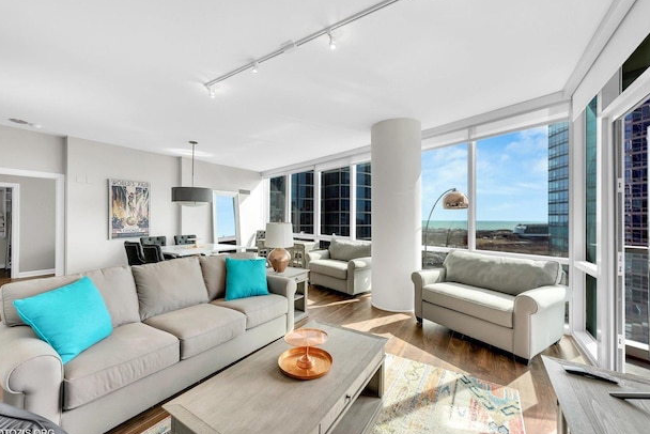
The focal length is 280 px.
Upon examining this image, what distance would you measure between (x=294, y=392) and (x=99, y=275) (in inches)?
73.1

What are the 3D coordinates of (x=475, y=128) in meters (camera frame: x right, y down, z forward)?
(2.09, -1.24, 3.93)

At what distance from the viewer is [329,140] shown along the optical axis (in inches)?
198

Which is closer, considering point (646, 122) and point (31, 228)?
point (646, 122)

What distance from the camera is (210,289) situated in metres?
2.82

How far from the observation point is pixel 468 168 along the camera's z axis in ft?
13.1

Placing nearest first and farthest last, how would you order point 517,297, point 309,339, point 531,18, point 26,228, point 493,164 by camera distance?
point 309,339
point 531,18
point 517,297
point 493,164
point 26,228

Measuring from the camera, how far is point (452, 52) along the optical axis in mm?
2385

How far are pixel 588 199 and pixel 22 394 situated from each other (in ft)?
15.1

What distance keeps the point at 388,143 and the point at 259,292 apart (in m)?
2.60

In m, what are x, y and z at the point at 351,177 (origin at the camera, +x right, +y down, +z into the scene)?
(0.54, -0.82, 5.86)

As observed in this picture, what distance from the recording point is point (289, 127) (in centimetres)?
437

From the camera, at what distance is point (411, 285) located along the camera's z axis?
3868mm

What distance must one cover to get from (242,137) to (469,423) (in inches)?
187

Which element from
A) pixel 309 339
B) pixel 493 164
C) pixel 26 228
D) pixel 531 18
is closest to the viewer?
pixel 309 339

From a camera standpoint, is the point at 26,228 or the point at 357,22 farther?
the point at 26,228

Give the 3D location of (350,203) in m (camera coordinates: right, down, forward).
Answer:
(0.53, -0.29, 5.93)

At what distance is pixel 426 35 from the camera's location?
2.16 metres

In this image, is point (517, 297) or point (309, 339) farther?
point (517, 297)

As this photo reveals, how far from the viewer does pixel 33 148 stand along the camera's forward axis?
180 inches

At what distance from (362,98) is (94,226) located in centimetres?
539

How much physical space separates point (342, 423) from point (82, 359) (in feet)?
5.11

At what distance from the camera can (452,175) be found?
4.29m
